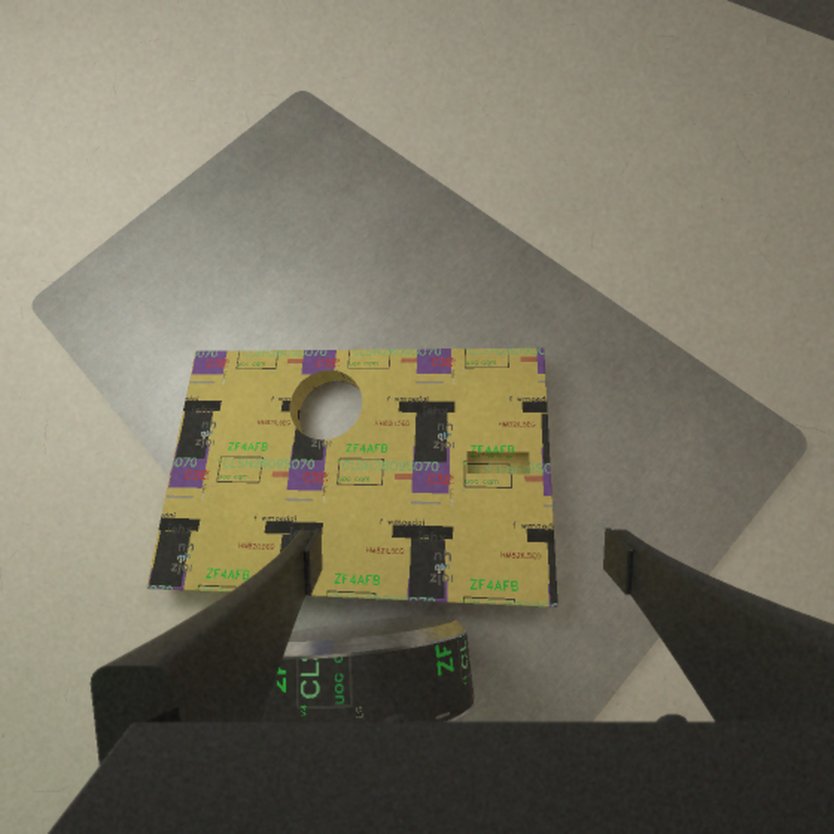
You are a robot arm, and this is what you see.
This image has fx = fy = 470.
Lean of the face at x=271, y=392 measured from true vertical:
90°
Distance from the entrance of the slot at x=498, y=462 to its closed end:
8 mm
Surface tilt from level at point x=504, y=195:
0°
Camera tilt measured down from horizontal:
71°
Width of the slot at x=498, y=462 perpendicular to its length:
12 mm
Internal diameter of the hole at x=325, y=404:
42 mm
